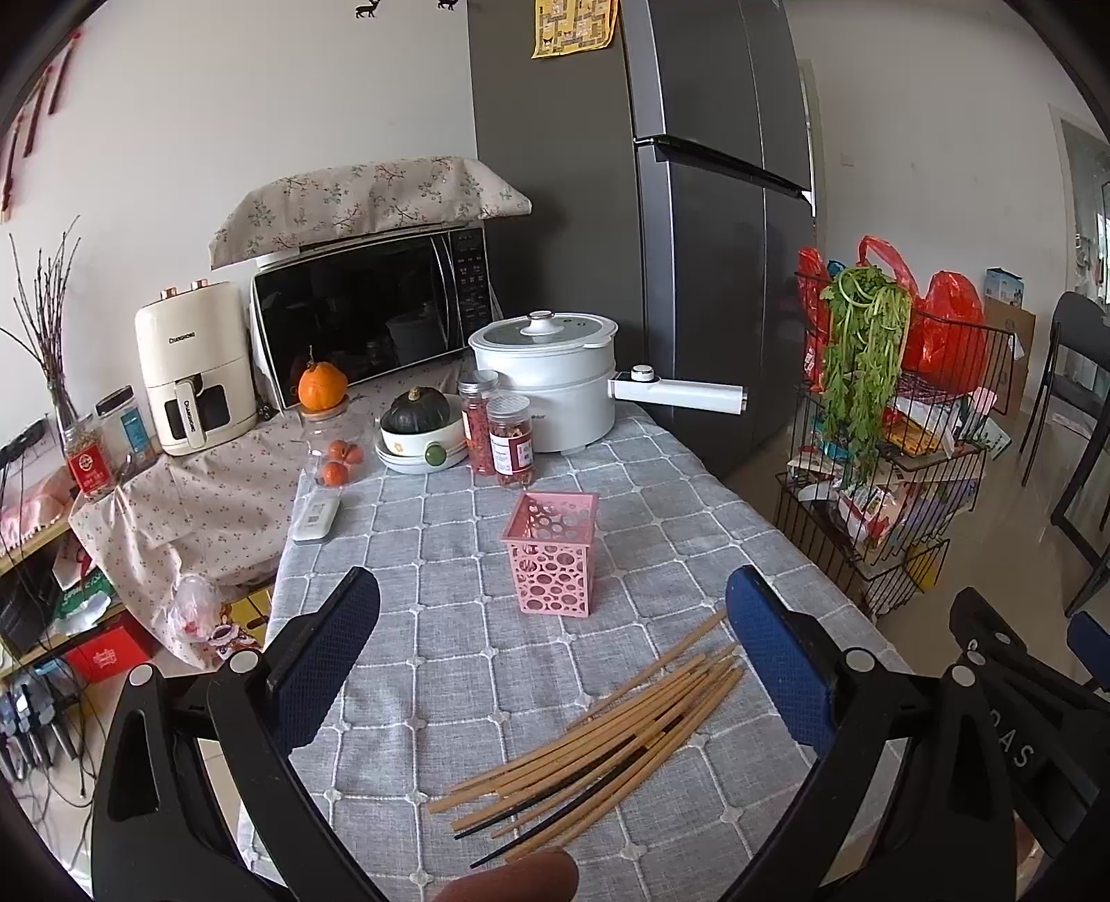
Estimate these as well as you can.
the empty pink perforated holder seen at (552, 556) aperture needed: 7.4 centimetres
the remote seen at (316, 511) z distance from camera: 54.6 centimetres
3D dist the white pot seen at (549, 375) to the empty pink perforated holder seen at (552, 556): 30.3 centimetres
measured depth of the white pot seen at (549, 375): 59.2 centimetres
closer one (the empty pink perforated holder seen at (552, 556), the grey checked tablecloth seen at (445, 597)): the empty pink perforated holder
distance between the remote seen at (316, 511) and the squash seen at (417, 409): 22.0 centimetres
